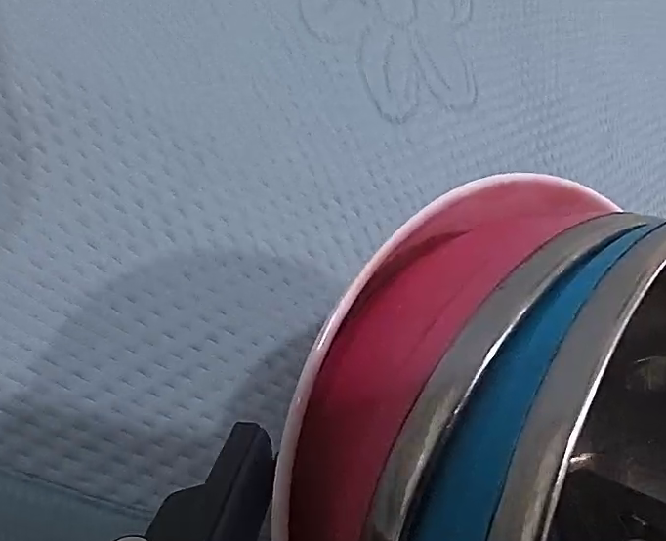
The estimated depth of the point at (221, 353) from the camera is 16.8 cm.
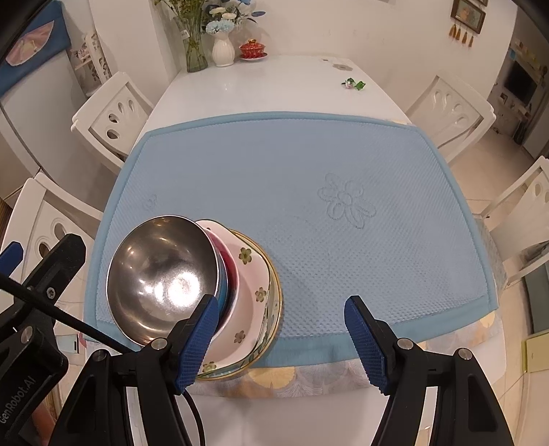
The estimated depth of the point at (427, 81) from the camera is 65.8 cm.
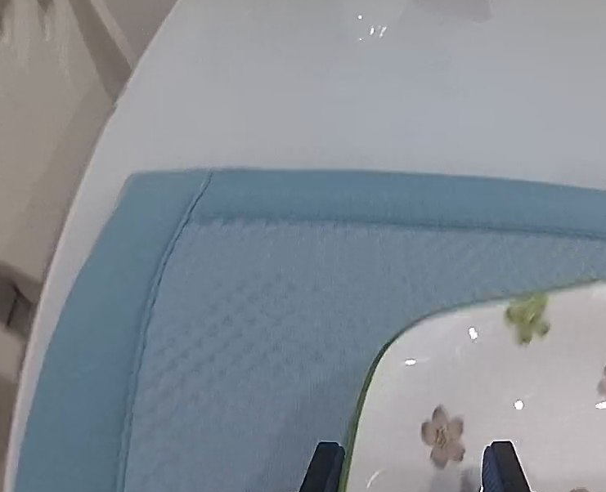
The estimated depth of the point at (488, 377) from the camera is 13.0 cm.
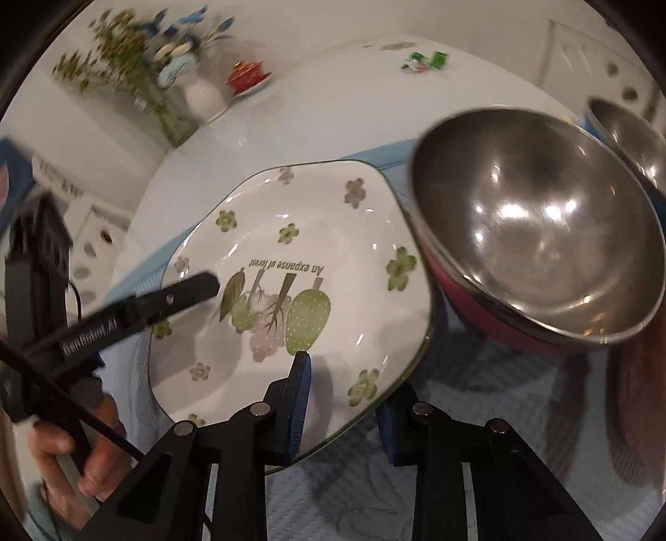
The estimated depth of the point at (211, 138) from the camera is 41.7 cm.
